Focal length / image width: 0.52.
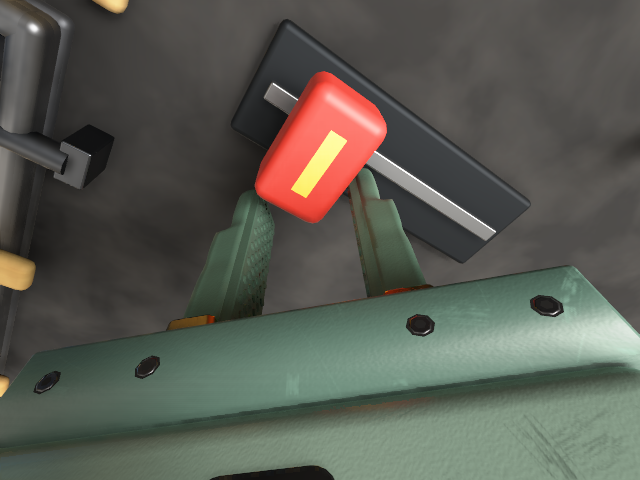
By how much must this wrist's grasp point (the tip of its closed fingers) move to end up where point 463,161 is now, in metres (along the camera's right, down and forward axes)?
(0.073, -0.019, 0.011)

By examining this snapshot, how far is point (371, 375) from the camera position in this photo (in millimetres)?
54

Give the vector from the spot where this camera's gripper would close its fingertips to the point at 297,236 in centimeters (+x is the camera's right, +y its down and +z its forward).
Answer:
(-0.8, 1.6, 4.6)

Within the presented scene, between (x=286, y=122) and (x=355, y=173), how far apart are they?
0.096ft

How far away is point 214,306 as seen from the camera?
92mm

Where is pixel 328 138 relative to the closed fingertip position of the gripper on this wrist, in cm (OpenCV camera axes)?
(0.8, -1.3, -4.5)

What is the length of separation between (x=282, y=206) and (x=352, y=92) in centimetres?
4.4

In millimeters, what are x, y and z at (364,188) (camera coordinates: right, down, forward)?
(16, -19, 127)

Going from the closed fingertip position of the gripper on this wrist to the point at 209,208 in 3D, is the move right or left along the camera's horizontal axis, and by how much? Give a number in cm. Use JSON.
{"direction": "left", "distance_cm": 5.4}

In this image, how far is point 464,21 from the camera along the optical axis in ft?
0.447

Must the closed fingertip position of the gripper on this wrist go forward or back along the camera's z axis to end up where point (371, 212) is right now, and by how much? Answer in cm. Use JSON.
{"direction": "back", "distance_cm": 3.9}

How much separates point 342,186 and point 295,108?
0.030 m

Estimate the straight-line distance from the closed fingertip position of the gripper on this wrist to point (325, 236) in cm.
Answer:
4.9

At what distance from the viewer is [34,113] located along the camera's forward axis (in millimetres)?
135

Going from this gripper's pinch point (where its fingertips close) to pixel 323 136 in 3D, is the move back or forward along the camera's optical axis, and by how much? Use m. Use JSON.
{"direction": "back", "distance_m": 0.046}

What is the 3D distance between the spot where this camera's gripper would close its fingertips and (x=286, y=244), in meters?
0.055

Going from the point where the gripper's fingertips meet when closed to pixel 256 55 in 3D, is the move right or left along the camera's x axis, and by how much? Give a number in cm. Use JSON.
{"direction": "left", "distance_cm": 2.1}

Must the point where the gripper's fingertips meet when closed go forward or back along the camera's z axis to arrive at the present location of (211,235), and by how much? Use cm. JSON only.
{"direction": "forward", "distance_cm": 4.4}

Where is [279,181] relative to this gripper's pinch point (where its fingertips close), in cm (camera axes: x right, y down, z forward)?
(-0.8, -0.2, -3.7)

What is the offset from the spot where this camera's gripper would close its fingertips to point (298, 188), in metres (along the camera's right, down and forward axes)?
(-0.002, 0.001, -0.035)
